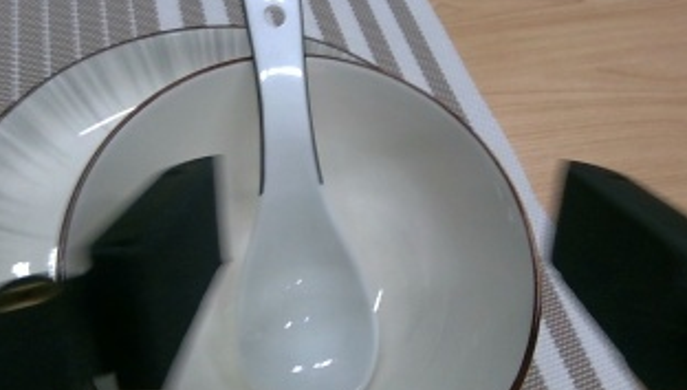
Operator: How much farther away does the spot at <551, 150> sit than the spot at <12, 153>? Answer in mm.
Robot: by 74mm
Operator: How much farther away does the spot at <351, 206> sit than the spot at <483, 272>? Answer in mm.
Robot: by 26mm
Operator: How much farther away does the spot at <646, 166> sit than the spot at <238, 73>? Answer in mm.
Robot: by 107mm
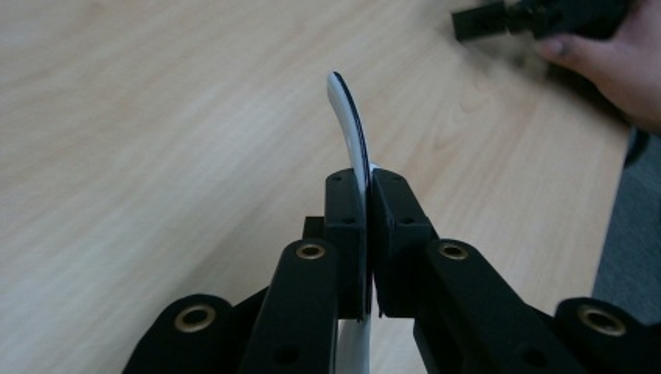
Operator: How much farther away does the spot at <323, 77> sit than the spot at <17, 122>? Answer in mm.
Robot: by 59mm
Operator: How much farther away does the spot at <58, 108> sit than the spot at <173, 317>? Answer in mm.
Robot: by 118mm
